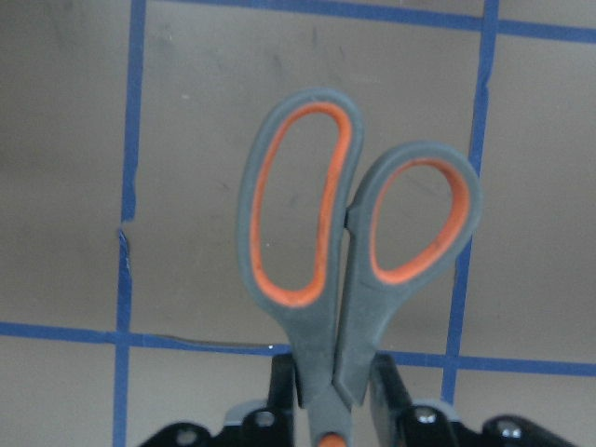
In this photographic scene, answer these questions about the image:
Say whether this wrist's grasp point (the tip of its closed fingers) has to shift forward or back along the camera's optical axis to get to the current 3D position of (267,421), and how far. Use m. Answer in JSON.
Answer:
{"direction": "back", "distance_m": 0.048}

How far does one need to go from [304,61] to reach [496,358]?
25.3 cm

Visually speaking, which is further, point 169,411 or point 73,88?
point 169,411

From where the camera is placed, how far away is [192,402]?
0.317 m

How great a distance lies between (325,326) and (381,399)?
29mm

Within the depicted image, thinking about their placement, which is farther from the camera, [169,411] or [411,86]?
[169,411]

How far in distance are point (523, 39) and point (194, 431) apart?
1.035 ft

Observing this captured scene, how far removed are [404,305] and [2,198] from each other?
0.294 m

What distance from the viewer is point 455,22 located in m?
0.293

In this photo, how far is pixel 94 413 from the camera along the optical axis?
0.317m

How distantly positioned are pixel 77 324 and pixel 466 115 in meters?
0.312

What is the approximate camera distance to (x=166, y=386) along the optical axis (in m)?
0.315

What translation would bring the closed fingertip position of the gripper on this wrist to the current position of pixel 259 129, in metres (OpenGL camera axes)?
(-0.038, 0.119, -0.118)

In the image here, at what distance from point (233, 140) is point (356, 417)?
0.220 metres

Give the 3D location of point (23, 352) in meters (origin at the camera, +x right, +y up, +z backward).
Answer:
(-0.200, -0.092, -0.312)

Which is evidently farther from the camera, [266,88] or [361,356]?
[266,88]

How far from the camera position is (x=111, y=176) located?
0.301m

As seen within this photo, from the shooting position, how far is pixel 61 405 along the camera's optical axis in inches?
12.44

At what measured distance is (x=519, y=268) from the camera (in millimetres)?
309

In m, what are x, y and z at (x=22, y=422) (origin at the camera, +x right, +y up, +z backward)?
(-0.204, -0.146, -0.317)

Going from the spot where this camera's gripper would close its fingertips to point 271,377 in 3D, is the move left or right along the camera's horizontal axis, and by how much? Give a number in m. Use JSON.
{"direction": "left", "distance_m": 0.021}

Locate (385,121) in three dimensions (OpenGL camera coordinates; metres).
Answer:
(0.059, 0.072, -0.299)

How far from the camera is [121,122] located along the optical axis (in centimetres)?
29.8

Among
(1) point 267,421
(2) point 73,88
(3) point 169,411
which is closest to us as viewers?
(1) point 267,421

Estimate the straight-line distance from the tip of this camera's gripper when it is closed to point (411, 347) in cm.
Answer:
17.2

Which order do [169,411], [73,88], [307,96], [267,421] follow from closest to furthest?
[267,421] → [307,96] → [73,88] → [169,411]

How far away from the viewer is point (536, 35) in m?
0.295
